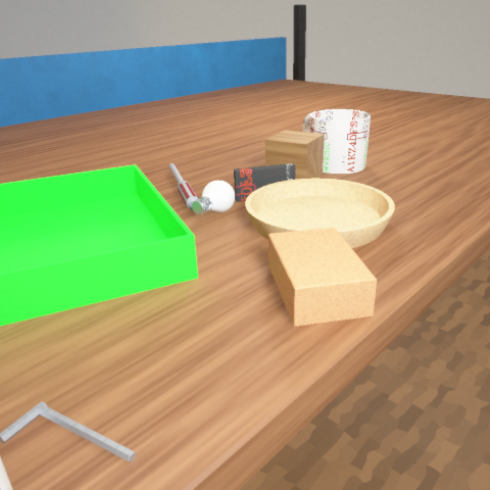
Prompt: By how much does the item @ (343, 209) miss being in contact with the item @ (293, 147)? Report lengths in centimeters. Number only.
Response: 2.4

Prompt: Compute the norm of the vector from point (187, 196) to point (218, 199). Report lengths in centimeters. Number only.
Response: 4.2

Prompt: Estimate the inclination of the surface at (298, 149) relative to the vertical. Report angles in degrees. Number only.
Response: 0

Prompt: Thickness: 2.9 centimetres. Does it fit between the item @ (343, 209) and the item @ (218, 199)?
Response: Nope.

